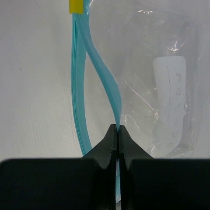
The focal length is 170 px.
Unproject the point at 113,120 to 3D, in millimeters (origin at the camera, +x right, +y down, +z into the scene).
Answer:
(14, 24, 269)

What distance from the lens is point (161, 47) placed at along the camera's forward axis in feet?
0.792

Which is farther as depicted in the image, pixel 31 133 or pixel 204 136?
pixel 31 133

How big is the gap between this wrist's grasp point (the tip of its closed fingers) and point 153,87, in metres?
0.129

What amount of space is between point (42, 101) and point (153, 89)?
0.174m

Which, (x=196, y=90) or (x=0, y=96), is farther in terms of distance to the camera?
(x=0, y=96)

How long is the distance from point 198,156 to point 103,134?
156 mm

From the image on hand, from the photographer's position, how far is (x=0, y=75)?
284 mm

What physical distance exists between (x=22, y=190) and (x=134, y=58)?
24.0 cm

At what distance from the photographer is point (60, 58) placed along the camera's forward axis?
266 mm

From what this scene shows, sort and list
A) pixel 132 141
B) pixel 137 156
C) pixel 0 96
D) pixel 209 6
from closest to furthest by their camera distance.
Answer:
pixel 137 156, pixel 132 141, pixel 209 6, pixel 0 96

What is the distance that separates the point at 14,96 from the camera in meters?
0.286

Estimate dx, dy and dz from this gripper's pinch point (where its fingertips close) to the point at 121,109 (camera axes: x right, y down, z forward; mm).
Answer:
(13, -14, 106)

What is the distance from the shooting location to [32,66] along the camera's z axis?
27.4 centimetres

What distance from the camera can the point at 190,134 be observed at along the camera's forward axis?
256 millimetres

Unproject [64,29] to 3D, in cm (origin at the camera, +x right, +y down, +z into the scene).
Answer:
(-5.8, -11.2, 25.8)

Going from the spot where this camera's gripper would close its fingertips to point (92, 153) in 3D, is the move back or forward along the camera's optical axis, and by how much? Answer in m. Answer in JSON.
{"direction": "back", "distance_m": 0.062}

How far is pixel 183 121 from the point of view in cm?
25.4

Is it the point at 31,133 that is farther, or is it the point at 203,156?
the point at 31,133

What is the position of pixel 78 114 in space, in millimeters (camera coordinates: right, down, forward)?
(-41, 15, 275)

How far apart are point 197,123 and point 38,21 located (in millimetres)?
284

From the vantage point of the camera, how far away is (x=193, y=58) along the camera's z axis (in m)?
0.237

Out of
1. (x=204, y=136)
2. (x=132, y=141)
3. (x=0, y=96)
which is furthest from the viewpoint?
(x=0, y=96)

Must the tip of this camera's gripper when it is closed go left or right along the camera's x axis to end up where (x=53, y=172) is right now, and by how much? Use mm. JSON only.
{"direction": "left", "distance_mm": 21}

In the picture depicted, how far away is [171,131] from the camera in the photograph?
258 mm

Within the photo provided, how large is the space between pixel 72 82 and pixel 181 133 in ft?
0.610

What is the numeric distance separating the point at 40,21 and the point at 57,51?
1.96 inches
